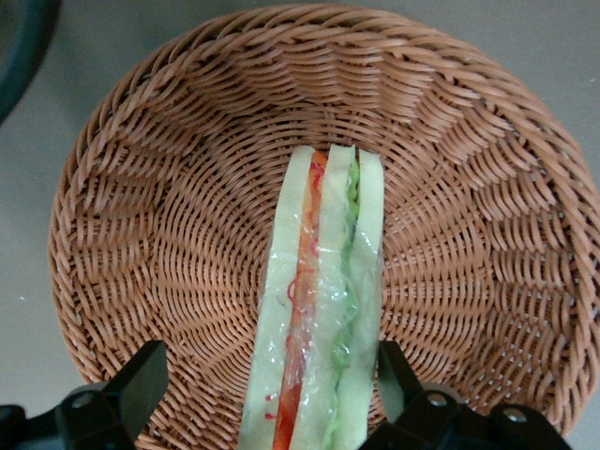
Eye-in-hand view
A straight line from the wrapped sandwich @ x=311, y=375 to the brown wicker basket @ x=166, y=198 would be 151 mm long.
